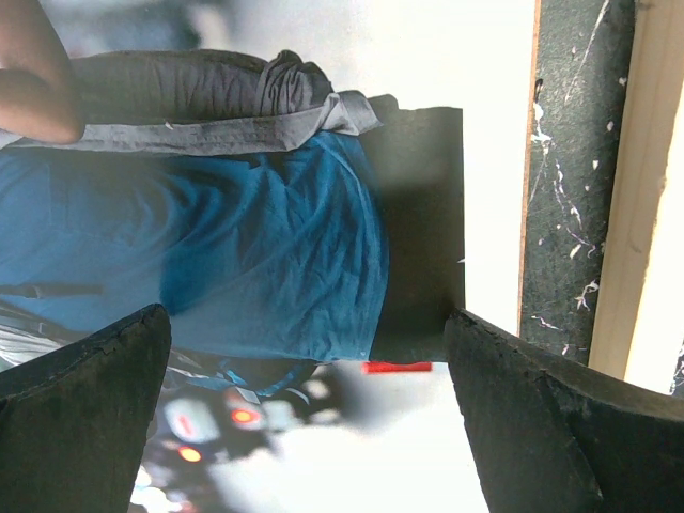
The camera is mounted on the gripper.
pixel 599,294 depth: 6.1 in
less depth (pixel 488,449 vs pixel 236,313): pixel 488,449
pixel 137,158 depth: 4.8 in
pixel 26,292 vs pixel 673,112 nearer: pixel 673,112
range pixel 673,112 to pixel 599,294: 2.4 in
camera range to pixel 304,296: 5.8 in
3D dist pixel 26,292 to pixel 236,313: 2.7 in
